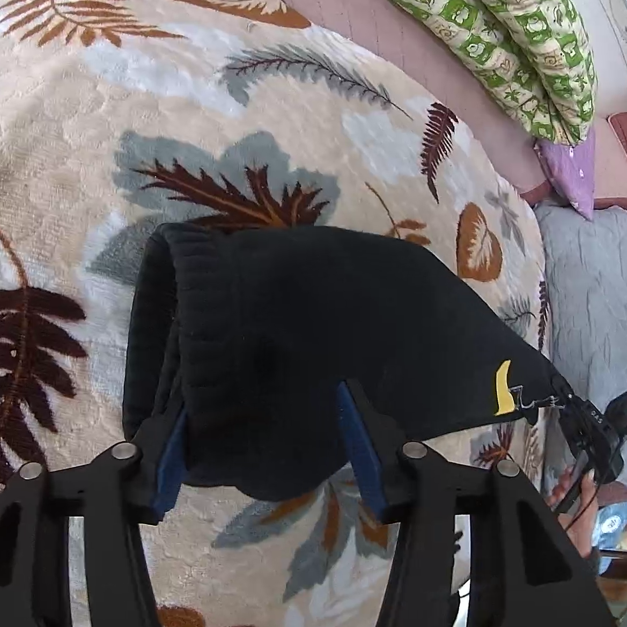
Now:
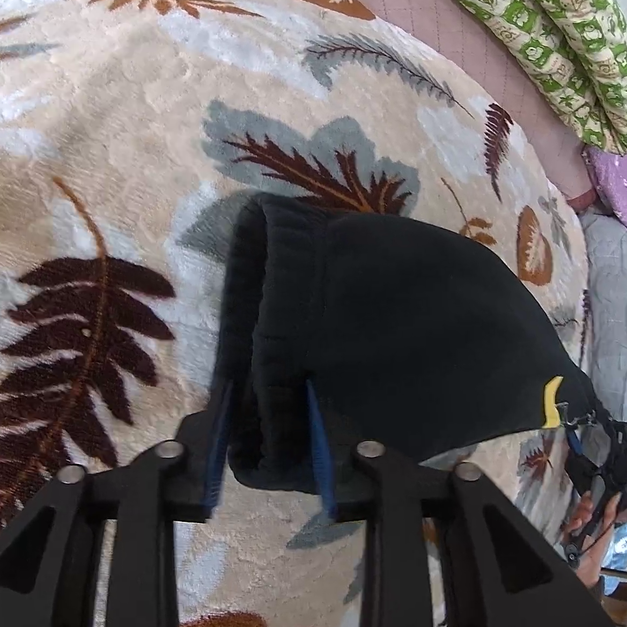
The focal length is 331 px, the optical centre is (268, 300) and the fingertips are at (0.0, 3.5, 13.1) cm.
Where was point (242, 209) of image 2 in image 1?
[148, 235]
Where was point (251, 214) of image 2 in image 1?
[154, 242]
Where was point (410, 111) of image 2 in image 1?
[333, 118]
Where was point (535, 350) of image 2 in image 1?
[483, 344]
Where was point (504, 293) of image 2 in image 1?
[441, 292]
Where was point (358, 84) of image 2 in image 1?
[277, 96]
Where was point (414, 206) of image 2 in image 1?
[332, 214]
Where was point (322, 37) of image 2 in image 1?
[245, 52]
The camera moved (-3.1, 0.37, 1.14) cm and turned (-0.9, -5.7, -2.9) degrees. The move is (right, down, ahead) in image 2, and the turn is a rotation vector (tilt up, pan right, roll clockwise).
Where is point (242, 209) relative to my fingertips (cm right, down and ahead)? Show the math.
Same point in image 1: (148, 235)
Lens distortion: too large to triangulate
Estimated depth ≈ 13.9 cm
Right of the camera = (x - centre x) * depth / focal length = (242 - 268) * 13.9 / 331 = -1.1 cm
Down from the camera = (y - centre y) * depth / focal length = (209 - 300) * 13.9 / 331 = -3.8 cm
Offset = (right, down, depth) - fingertips = (-1.1, -3.8, 13.9) - (0.0, 3.5, 13.1) = (-1.1, -7.3, 0.8) cm
Between the fingers? no
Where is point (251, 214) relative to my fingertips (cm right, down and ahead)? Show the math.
Same point in image 1: (154, 242)
Lens distortion: too large to triangulate
Estimated depth ≈ 13.7 cm
Right of the camera = (x - centre x) * depth / focal length = (251 - 268) * 13.7 / 331 = -0.7 cm
Down from the camera = (y - centre y) * depth / focal length = (214 - 300) * 13.7 / 331 = -3.6 cm
Offset = (right, down, depth) - fingertips = (-0.7, -3.6, 13.7) - (0.0, 3.5, 13.1) = (-0.7, -7.1, 0.6) cm
Between the fingers? no
